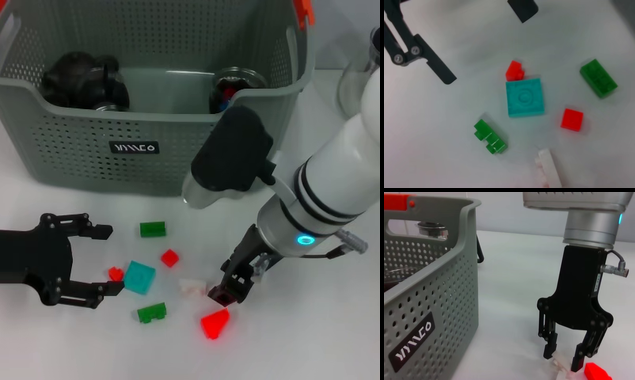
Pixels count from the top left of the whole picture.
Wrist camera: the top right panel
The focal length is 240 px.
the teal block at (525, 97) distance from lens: 21 centimetres
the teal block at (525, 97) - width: 3 centimetres
